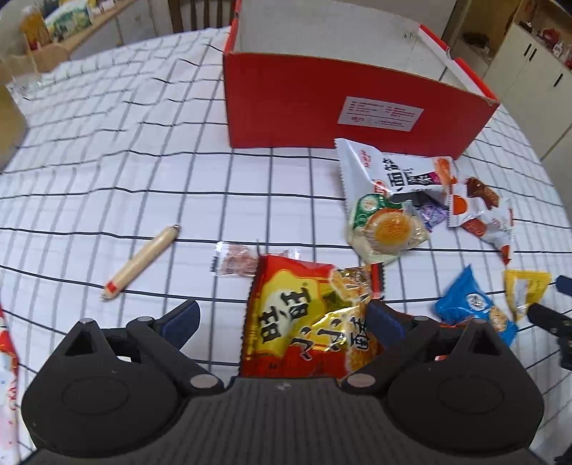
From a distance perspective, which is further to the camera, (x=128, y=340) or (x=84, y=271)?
(x=84, y=271)

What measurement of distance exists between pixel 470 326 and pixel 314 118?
0.205 m

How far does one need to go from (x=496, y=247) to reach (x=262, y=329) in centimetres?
27.4

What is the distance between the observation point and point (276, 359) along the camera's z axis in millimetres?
135

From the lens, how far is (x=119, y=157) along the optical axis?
9.44 inches

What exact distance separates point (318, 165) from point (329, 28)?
239mm

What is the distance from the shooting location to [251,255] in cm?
20.6

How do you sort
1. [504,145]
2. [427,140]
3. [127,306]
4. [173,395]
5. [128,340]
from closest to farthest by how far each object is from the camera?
[173,395] < [128,340] < [127,306] < [427,140] < [504,145]

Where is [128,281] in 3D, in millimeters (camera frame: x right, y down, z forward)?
(-123, 34, 186)

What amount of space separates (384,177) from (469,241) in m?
0.127

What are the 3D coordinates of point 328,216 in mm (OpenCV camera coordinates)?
(39, -19, 230)

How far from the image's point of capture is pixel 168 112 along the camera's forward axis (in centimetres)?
27.4

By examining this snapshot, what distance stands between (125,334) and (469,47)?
3.116m

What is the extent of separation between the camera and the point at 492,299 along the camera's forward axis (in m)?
0.207

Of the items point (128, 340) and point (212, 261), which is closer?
point (128, 340)

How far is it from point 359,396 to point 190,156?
0.825 ft

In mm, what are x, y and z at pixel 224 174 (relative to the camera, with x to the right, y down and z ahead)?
(-54, -60, 240)

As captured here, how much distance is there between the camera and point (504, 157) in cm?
31.0

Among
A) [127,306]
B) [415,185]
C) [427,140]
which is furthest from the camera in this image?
[427,140]

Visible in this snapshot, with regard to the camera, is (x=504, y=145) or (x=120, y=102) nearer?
(x=120, y=102)

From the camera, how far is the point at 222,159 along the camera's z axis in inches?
9.71

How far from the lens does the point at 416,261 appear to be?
21.8cm

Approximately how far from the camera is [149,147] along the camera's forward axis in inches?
9.76
